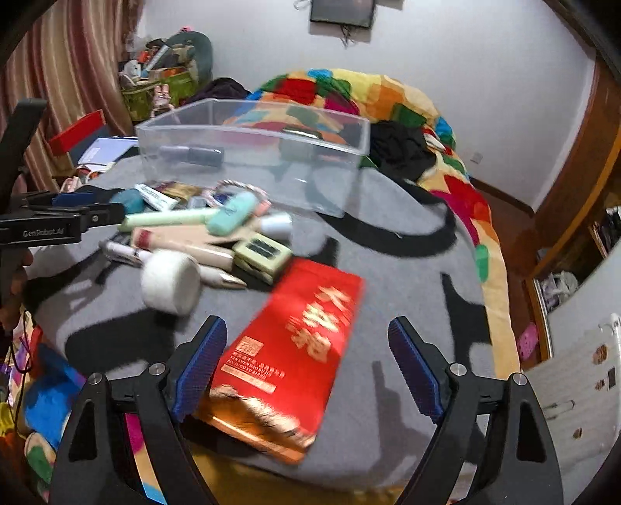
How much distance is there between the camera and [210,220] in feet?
0.583

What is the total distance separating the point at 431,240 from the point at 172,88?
183.8 cm

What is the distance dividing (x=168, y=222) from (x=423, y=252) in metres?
0.239

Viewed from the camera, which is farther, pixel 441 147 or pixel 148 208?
pixel 441 147

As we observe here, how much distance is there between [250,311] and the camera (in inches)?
5.86

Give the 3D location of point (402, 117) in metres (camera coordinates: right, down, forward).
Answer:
(0.361, -0.523, 0.727)

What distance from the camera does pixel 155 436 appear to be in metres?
0.038

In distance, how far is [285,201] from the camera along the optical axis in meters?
0.235

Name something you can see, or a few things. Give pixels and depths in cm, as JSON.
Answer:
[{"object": "red packet", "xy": [295, 350], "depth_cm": 11.5}]

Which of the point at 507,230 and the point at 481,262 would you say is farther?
the point at 507,230

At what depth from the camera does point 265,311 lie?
0.134 meters

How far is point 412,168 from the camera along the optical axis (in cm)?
58.5

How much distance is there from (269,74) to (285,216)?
1.801 meters

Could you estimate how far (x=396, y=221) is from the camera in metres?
0.244

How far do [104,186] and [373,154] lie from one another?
59.5cm

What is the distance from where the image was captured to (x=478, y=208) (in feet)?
1.683

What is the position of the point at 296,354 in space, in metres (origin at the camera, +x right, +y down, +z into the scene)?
(-0.005, 0.048, 0.114)

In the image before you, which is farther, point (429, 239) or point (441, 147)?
point (441, 147)
